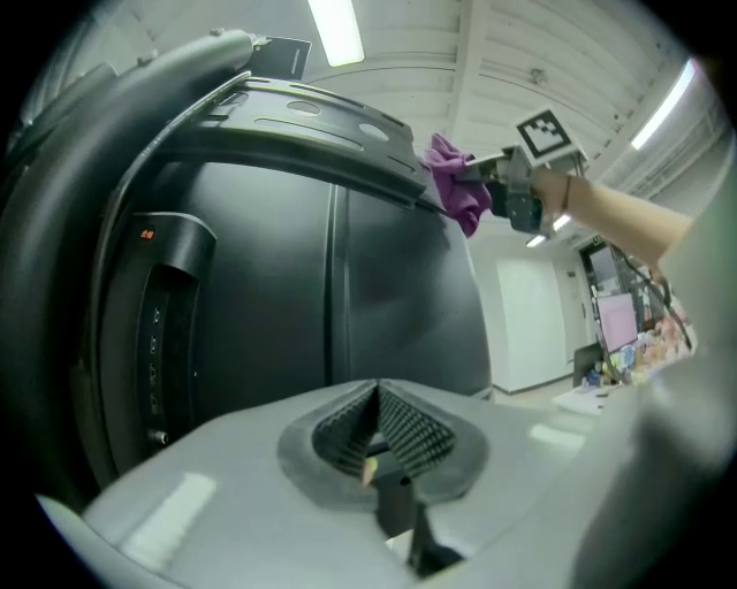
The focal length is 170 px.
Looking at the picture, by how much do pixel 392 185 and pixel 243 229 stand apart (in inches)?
5.58

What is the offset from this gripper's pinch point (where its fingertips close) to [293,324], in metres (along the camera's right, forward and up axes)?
(-0.074, 0.029, 0.027)

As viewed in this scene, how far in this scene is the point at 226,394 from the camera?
0.101m

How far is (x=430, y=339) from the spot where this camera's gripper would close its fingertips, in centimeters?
11.1

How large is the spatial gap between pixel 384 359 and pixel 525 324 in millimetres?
3489

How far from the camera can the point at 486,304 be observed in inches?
103.56

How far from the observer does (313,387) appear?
132 mm

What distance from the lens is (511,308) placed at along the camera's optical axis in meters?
2.485

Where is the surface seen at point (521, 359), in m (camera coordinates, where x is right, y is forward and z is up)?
(2.571, 2.326, -1.117)

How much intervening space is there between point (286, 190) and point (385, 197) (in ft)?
0.389

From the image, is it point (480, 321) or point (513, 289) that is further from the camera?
point (513, 289)

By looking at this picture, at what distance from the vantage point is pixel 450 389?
199 millimetres

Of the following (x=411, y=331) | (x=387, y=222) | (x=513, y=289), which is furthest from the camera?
(x=513, y=289)

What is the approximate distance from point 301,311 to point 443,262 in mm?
215

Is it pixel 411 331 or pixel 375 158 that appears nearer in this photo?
pixel 375 158

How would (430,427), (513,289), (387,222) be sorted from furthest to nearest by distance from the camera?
(513,289), (387,222), (430,427)

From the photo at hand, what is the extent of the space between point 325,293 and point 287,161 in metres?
0.112

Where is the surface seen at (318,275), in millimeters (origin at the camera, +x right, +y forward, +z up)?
(-50, 161, 18)

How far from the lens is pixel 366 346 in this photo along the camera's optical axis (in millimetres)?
162

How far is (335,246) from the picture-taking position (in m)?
0.176

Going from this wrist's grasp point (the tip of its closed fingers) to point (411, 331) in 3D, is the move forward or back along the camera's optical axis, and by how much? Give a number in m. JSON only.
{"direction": "forward", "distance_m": 0.081}

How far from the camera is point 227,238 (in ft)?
0.425

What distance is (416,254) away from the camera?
0.230 m

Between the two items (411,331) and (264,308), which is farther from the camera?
(411,331)

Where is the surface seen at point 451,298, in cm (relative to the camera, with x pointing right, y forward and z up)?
(11.9, 24.2, -0.6)

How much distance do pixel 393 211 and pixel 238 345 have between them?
0.243 m

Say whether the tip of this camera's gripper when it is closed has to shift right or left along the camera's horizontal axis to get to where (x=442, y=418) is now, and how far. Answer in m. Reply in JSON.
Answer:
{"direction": "right", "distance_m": 0.023}
